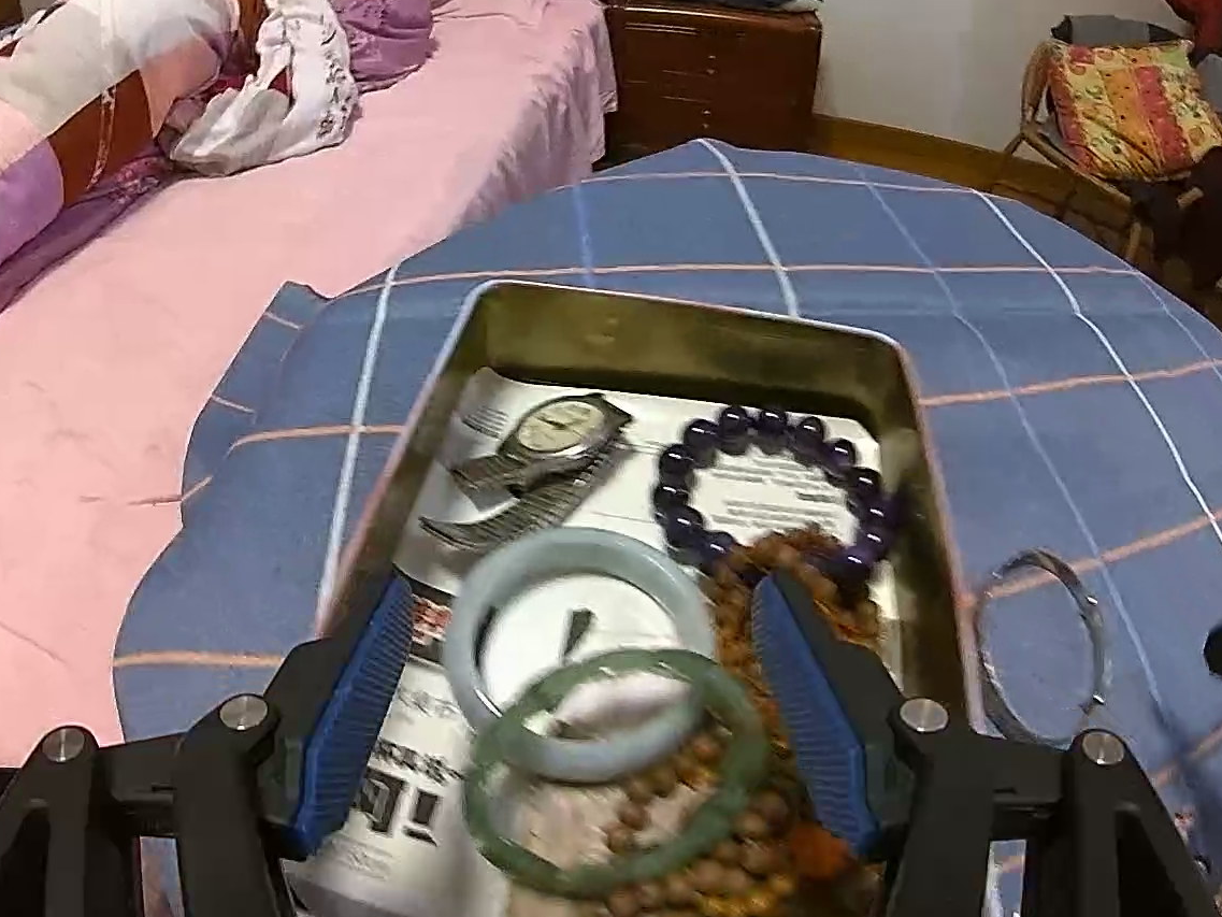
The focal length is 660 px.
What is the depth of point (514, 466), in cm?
21.4
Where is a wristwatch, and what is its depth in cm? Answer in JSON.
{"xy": [558, 438], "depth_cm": 21.7}
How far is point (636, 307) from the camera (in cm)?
22.2
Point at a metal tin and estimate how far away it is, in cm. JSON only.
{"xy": [593, 341], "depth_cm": 23.5}
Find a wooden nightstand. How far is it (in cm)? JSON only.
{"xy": [724, 73], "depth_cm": 146.2}
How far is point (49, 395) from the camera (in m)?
0.455
